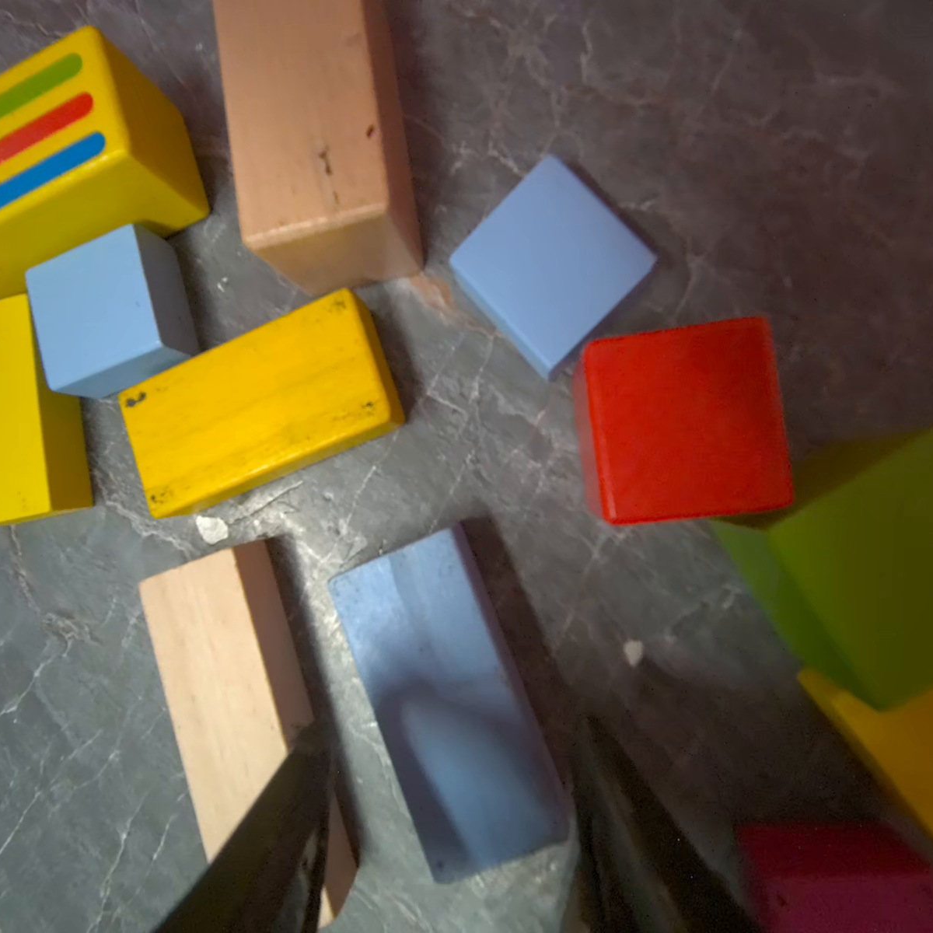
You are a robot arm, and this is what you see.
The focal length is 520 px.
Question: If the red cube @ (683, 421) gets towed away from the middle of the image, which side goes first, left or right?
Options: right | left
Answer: right

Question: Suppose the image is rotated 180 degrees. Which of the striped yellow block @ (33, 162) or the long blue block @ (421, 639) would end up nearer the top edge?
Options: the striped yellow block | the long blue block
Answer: the long blue block

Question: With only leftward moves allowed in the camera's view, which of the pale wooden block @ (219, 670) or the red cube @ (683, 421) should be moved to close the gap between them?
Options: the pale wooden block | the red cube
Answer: the red cube

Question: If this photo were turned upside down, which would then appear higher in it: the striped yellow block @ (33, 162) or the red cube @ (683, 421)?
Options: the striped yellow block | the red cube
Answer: the red cube

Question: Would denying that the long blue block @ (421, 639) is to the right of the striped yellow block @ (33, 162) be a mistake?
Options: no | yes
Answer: yes

